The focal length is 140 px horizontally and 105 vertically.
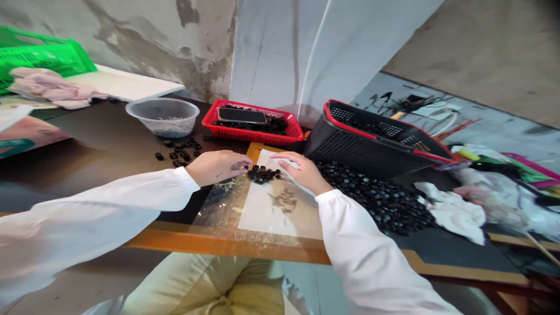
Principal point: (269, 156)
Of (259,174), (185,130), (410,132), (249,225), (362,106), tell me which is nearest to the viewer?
(249,225)

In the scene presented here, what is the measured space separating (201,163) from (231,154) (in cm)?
5.5

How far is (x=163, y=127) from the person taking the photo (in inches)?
13.90

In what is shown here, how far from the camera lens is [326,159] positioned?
1.432ft

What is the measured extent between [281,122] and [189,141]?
0.351m

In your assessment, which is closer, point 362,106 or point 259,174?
point 259,174

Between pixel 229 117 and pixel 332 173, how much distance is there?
2.422ft

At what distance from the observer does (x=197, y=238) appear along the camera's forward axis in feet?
0.744

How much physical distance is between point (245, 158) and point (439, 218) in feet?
1.990

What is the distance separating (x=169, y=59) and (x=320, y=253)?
943 millimetres

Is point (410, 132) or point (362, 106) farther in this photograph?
point (362, 106)

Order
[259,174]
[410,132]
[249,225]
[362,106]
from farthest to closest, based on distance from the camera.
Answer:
[362,106] > [410,132] > [259,174] > [249,225]

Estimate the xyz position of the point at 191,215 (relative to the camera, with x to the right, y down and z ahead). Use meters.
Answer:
(-0.141, 0.143, 0.250)

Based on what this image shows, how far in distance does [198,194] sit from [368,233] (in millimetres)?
324

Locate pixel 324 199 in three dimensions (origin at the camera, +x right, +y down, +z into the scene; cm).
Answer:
(10.5, 10.7, 26.2)

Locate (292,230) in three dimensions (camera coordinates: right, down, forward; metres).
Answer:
(0.047, 0.196, 0.273)

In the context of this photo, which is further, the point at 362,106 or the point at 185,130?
the point at 362,106

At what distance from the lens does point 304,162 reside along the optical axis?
29.1 cm

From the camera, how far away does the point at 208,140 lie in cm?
41.9

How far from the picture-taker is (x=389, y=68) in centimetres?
51.0

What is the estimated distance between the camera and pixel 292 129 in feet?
1.673

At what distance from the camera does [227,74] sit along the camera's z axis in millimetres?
585

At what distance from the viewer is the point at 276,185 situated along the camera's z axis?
0.346 m
